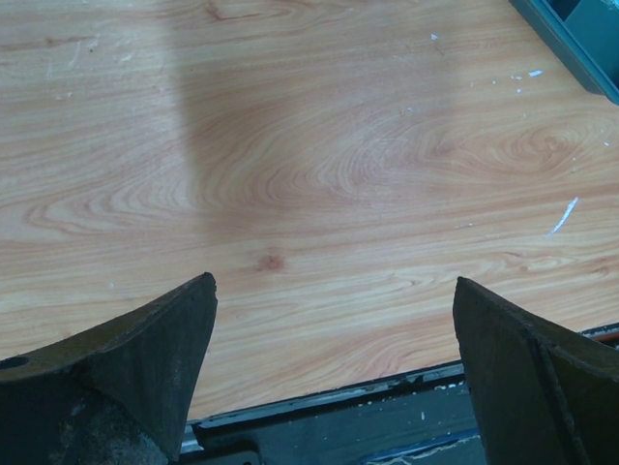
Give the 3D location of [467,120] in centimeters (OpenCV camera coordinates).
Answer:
(9.6, -6.8, 24.8)

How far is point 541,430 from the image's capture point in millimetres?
83

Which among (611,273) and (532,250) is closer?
(532,250)

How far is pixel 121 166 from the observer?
23.0 cm

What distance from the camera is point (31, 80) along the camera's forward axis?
0.208m

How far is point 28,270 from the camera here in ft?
0.802

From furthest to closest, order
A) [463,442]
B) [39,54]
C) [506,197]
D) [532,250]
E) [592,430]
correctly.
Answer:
[463,442]
[532,250]
[506,197]
[39,54]
[592,430]

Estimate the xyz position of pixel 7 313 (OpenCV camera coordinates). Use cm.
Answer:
(-17.6, 4.7, 25.3)

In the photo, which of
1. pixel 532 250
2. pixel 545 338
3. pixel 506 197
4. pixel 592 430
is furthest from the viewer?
pixel 532 250

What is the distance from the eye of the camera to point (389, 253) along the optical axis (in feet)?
0.908

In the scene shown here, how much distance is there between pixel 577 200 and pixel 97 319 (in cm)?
33.0

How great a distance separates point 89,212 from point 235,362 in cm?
13.5

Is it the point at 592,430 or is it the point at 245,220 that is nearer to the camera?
the point at 592,430

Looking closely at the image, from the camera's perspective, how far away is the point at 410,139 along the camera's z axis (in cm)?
24.8

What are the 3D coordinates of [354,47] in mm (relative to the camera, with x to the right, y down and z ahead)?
(24, -99, 223)

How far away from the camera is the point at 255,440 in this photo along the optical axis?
1.068 feet

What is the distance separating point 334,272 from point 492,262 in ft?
0.383

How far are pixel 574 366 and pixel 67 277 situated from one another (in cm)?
25.8

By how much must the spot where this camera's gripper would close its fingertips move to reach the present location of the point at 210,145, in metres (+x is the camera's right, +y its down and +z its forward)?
(-0.062, -0.066, 0.083)

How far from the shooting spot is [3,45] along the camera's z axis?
201 millimetres

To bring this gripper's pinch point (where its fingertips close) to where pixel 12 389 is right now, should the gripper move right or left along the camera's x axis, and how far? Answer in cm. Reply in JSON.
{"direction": "left", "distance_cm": 4.8}

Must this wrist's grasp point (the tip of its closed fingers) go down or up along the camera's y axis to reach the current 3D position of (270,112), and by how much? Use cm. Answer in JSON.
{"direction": "up", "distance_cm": 8.4}

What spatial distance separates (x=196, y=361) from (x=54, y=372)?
0.217ft

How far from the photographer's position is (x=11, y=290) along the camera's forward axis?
0.811 ft

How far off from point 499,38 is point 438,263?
14.4cm

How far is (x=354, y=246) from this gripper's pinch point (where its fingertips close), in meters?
0.124
